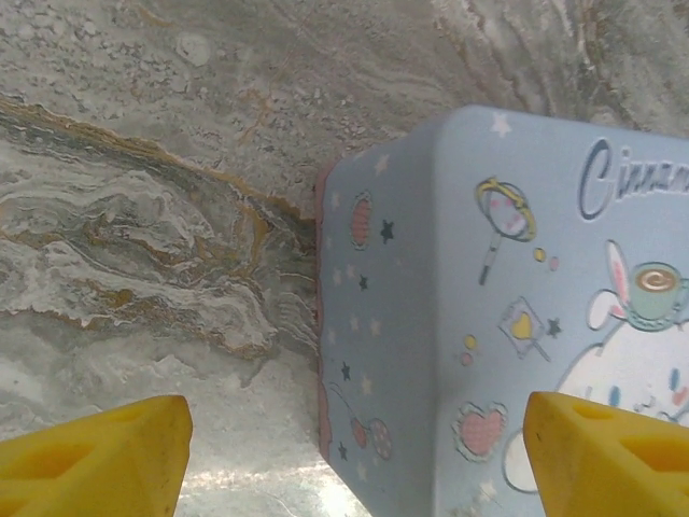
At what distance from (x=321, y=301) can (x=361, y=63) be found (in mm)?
95

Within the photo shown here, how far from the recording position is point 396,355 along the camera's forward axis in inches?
4.11

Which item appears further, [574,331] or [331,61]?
[331,61]

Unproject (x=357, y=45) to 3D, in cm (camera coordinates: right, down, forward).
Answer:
(0.3, -8.4, 16.5)

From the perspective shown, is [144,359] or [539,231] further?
[144,359]

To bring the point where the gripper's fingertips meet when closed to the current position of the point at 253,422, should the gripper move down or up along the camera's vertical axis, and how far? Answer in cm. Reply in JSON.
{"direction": "down", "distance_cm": 2.5}

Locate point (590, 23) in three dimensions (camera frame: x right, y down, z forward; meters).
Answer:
(0.131, -0.129, 0.228)

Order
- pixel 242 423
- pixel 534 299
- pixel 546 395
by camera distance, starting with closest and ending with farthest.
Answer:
pixel 546 395 < pixel 534 299 < pixel 242 423

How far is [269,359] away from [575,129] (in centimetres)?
12.3

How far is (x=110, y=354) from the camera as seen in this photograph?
132 mm

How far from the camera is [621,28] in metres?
0.240

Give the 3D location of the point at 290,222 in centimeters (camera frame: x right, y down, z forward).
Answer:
(-2.2, -1.4, 15.7)

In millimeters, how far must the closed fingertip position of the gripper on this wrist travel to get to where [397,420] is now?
17

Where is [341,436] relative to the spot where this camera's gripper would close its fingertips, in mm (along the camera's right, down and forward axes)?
(-4, 26, 52)

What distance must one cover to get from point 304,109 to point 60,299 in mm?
102

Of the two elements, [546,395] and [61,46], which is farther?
[61,46]

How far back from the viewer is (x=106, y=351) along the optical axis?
0.132 metres

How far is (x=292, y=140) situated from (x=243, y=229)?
0.038 m

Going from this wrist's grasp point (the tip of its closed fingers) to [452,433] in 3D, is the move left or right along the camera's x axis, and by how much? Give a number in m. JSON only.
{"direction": "right", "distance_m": 0.022}

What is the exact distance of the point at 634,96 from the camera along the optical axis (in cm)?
25.0

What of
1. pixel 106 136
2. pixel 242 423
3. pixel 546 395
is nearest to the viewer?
pixel 546 395

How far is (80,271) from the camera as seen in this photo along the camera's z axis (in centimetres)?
12.7

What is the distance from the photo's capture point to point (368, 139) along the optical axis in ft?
0.558

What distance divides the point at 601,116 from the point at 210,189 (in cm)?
21.9

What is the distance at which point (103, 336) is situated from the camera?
13.1cm

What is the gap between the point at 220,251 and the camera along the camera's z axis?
146 mm

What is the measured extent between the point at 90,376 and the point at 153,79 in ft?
0.314
